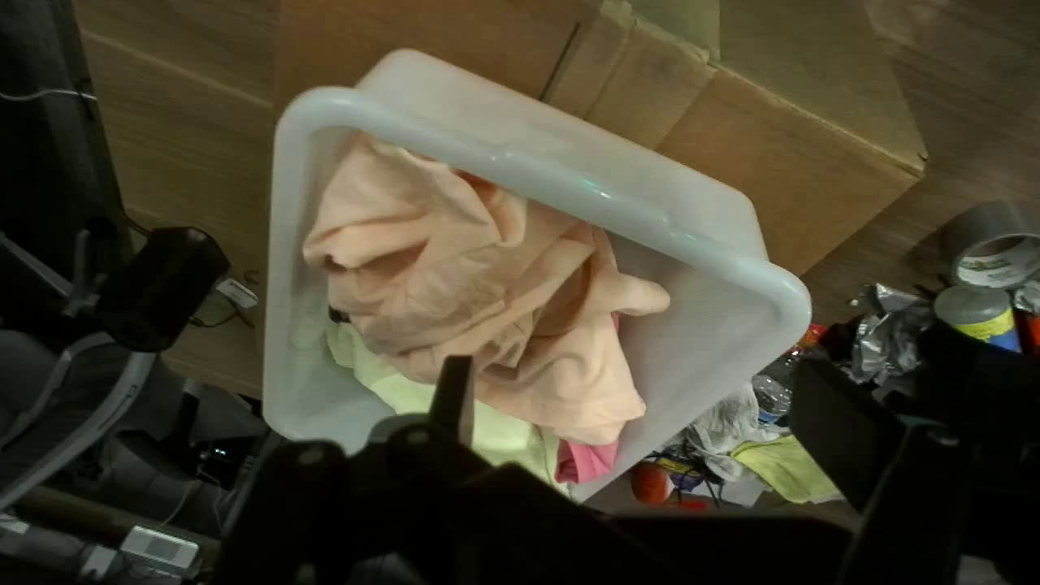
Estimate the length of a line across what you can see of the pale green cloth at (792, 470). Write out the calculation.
Actual span ≈ 14.2 cm
Edge pixels: (758, 443), (827, 497)
Span in the image = sqrt((827 - 758)^2 + (497 - 443)^2) = 88 px
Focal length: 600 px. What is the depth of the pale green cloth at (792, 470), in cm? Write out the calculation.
Distance from the camera = focal length * actual span / span in the image = 600 * 14.2 / 88 = 96.8 cm
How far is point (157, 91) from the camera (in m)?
0.711
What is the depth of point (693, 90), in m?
0.312
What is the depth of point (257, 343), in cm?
109.8
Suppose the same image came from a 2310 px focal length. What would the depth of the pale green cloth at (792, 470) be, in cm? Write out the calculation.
Distance from the camera = focal length * actual span / span in the image = 2310 * 14.2 / 88 = 372.8 cm
